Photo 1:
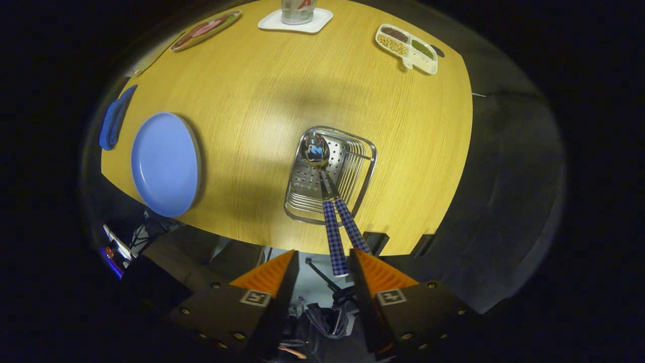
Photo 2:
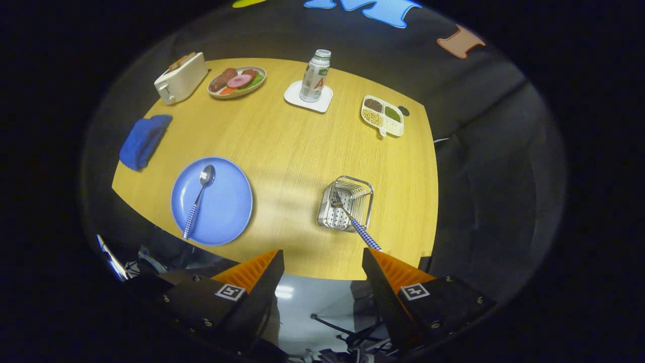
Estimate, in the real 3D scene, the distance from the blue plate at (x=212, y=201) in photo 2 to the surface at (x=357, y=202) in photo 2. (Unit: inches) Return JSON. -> {"answer_in": 13.2}
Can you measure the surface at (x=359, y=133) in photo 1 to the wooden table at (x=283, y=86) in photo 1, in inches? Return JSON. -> {"answer_in": 6.0}
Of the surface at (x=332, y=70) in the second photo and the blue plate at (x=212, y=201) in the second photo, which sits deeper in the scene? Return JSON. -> {"answer": "surface at (x=332, y=70) in the second photo"}
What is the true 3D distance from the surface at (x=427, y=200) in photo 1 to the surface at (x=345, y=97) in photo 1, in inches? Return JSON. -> {"answer_in": 11.4}
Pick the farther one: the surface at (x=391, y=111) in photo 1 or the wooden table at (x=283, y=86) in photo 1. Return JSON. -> {"answer": "surface at (x=391, y=111) in photo 1"}
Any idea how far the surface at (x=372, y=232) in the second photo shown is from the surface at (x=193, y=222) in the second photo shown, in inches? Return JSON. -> {"answer_in": 16.6}
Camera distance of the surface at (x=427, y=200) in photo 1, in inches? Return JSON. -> {"answer_in": 12.3}
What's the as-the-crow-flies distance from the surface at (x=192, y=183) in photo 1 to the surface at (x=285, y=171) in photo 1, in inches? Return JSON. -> {"answer_in": 6.9}
